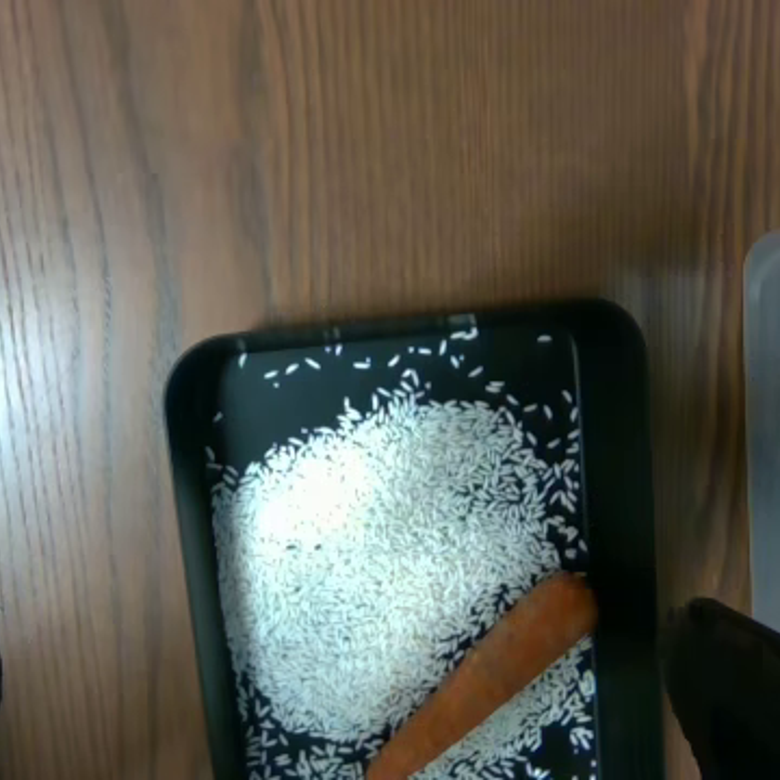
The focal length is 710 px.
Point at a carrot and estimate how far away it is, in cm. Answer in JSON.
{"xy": [549, 618], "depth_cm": 30.0}
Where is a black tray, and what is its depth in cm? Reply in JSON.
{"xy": [592, 354], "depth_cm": 30.4}
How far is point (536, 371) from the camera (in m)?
0.310
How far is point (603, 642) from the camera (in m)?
0.324
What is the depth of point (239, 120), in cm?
28.7
